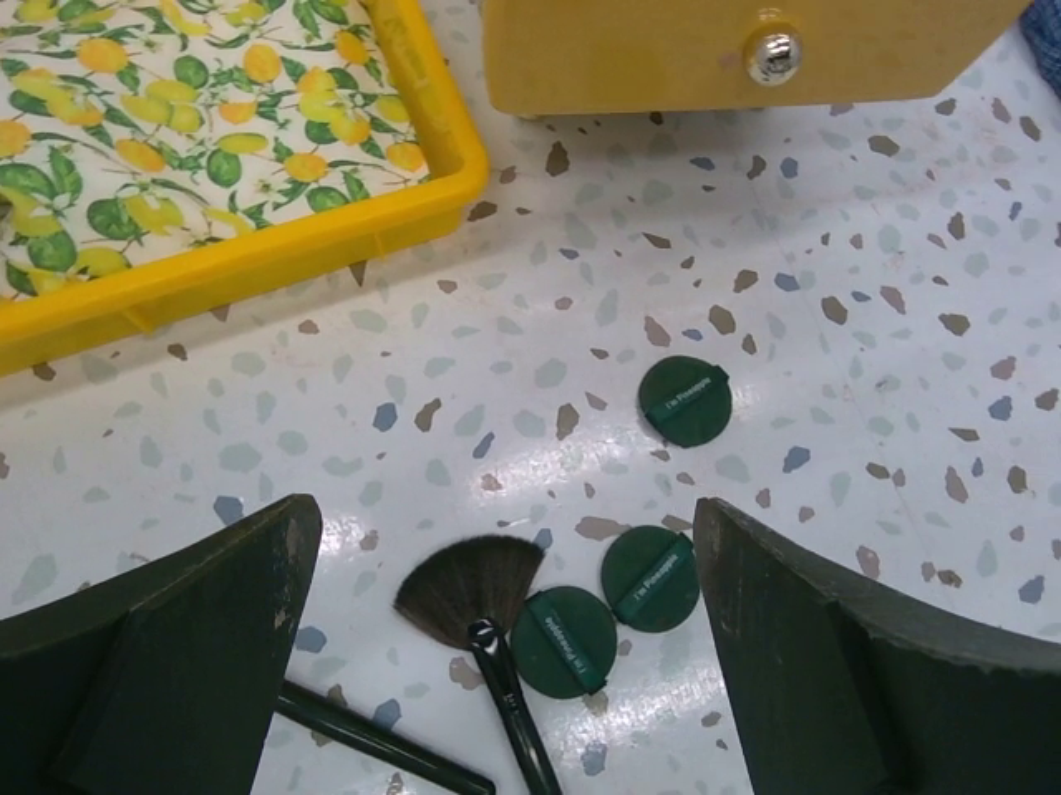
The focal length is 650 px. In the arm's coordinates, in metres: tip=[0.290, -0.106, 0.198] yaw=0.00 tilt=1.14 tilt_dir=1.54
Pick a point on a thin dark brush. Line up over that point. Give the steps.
Thin dark brush: pixel (476, 578)
Going straight down, the gripper lands at: (494, 559)
Offset right in the picture ≈ -0.008 m
Offset up in the picture ≈ -0.009 m
Picture right, in the arm's axes = (cos(yaw), sin(yaw)) = (cos(0.00), sin(0.00)) = (1.000, 0.000)
Picture up, in the arm's axes = (-sin(yaw), cos(yaw)) = (0.000, 1.000)
Move = offset right * picture right + offset up * picture up = -0.008 * (1.000, 0.000) + (-0.009) * (0.000, 1.000) = (-0.008, -0.009) m
Goal = tip + move = (0.290, -0.106) + (-0.008, -0.009) = (0.282, -0.115) m
Length of the move = sqrt((-0.008)^2 + (-0.009)^2) = 0.012 m
Lined up to begin with (within 0.02 m)? 0.012 < 0.02, so yes
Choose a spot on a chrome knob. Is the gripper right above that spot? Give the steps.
Chrome knob: pixel (775, 57)
Going straight down, the gripper lands at: (494, 559)
Offset right in the picture ≈ 0.104 m
Offset up in the picture ≈ 0.185 m
Picture right, in the arm's axes = (cos(yaw), sin(yaw)) = (cos(0.00), sin(0.00)) = (1.000, 0.000)
Picture up, in the arm's axes = (-sin(yaw), cos(yaw)) = (0.000, 1.000)
Move = offset right * picture right + offset up * picture up = 0.104 * (1.000, 0.000) + 0.185 * (0.000, 1.000) = (0.104, 0.185) m
Goal = tip + move = (0.290, -0.106) + (0.104, 0.185) = (0.394, 0.079) m
Length of the move = sqrt(0.104^2 + 0.185^2) = 0.212 m
Lined up (within 0.02 m)? 0.212 >= 0.02, so no
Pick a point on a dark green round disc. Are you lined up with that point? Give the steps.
Dark green round disc: pixel (566, 645)
Going straight down, the gripper lands at: (494, 559)
Offset right in the picture ≈ 0.035 m
Offset up in the picture ≈ -0.039 m
Picture right, in the arm's axes = (cos(yaw), sin(yaw)) = (cos(0.00), sin(0.00)) = (1.000, 0.000)
Picture up, in the arm's axes = (-sin(yaw), cos(yaw)) = (0.000, 1.000)
Move = offset right * picture right + offset up * picture up = 0.035 * (1.000, 0.000) + (-0.039) * (0.000, 1.000) = (0.035, -0.039) m
Goal = tip + move = (0.290, -0.106) + (0.035, -0.039) = (0.325, -0.145) m
Length of the move = sqrt(0.035^2 + (-0.039)^2) = 0.052 m
Lined up (within 0.02 m)? 0.052 >= 0.02, so no
